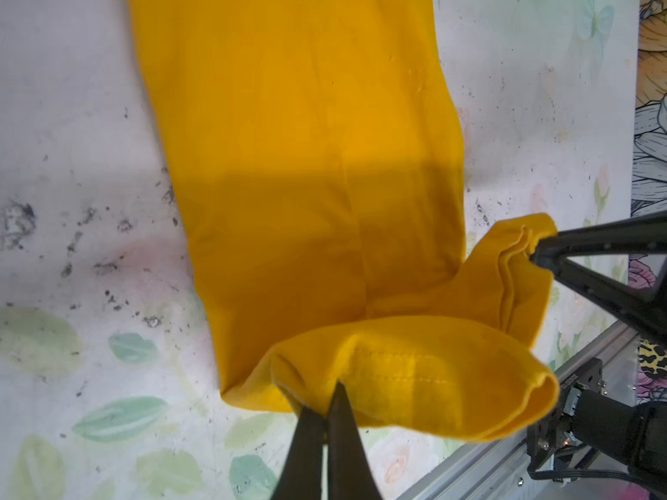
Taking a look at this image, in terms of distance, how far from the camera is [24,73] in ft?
0.364

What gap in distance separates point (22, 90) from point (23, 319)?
88mm

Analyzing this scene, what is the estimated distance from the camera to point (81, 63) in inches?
4.70

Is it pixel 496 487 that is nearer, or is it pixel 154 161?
pixel 154 161

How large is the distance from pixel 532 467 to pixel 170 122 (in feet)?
1.609

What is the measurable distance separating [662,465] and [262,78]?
0.506m

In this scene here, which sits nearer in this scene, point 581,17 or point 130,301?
point 130,301

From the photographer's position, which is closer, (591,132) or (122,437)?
(122,437)

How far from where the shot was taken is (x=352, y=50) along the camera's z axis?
0.183m

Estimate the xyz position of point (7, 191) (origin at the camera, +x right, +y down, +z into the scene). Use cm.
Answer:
(-13.2, -2.2, 11.2)

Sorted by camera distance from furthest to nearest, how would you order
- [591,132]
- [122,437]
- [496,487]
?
[591,132]
[496,487]
[122,437]

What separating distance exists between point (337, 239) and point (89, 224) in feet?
0.418

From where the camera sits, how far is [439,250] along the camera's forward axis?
0.236m

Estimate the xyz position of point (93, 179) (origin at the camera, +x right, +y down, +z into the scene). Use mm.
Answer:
(-108, -30, 126)

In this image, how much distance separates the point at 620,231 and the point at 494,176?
0.147 m

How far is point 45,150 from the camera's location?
0.383 feet

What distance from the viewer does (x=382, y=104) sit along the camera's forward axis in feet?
0.649

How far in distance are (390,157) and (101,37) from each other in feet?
0.551

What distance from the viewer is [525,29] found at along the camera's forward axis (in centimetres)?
29.1

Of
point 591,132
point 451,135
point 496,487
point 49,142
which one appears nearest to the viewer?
point 49,142

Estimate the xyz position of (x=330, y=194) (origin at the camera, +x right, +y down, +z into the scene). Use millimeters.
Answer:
(-2, -33, 183)

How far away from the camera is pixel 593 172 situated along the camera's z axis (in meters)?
0.405

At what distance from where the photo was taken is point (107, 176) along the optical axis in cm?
12.9
